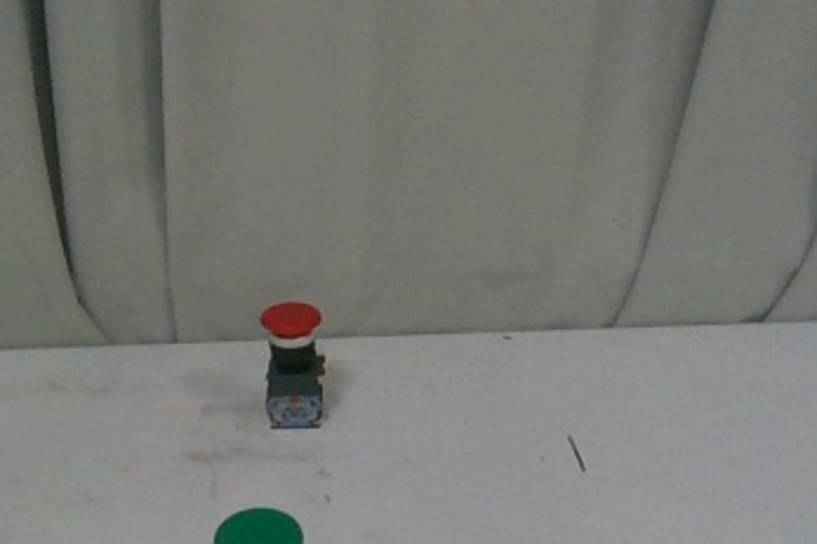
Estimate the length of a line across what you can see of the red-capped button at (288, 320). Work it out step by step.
True size ≈ 3.6 cm
Edge pixels: (262, 320), (321, 320)
Size in the image = 321 - 262 = 59 px
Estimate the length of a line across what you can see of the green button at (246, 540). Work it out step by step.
True size ≈ 3.7 cm
Edge pixels: (215, 540), (302, 540)
Size in the image = 302 - 215 = 87 px
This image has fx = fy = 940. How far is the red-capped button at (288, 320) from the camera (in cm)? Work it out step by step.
Distance = focal length · true size / size in the image = 940 · 3.6 / 59 = 57.4 cm
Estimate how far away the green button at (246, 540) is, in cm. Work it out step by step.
Distance = focal length · true size / size in the image = 940 · 3.7 / 87 = 40.0 cm
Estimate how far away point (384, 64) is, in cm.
58.3
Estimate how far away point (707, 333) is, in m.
0.705
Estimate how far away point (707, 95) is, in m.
0.599
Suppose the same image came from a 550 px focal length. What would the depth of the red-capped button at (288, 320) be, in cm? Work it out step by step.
Distance = focal length · true size / size in the image = 550 · 3.6 / 59 = 33.6 cm
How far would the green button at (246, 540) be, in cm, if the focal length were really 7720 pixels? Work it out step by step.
Distance = focal length · true size / size in the image = 7720 · 3.7 / 87 = 328.3 cm
